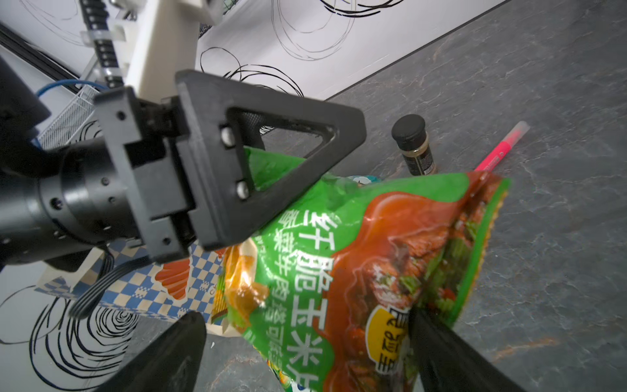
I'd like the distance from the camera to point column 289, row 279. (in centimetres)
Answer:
8.7 centimetres
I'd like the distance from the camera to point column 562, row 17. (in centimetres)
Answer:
34.8 centimetres
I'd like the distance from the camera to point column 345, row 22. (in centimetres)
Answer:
51.7 centimetres
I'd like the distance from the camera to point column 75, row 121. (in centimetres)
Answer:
63.2 centimetres
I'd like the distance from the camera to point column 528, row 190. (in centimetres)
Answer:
26.8 centimetres
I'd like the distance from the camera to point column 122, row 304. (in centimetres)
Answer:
22.5 centimetres
